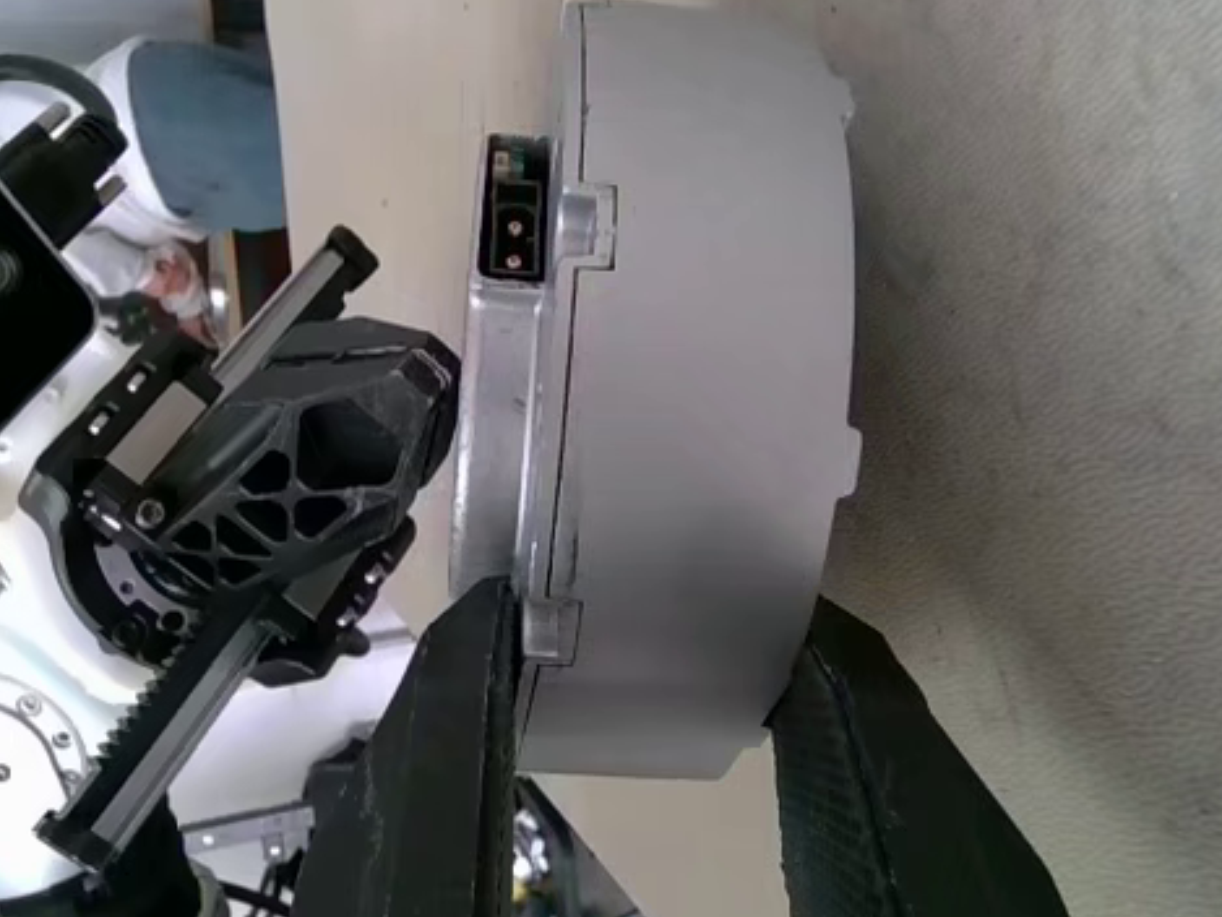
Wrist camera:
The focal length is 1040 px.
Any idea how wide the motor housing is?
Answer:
3.3 cm
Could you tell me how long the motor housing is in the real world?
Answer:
7.2 cm
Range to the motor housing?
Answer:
8.1 cm
